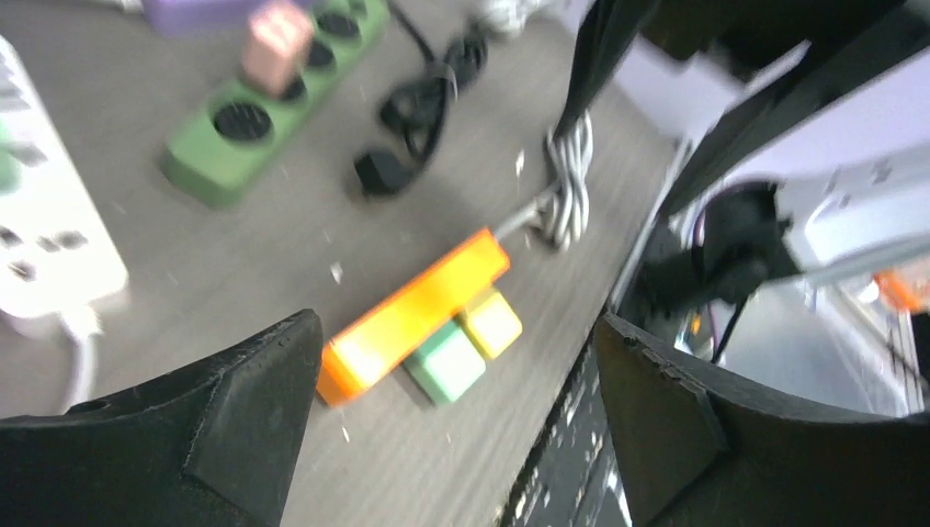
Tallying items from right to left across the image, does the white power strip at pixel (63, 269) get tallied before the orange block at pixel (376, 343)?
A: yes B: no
B: no
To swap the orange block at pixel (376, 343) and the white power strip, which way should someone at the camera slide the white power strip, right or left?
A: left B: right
B: right
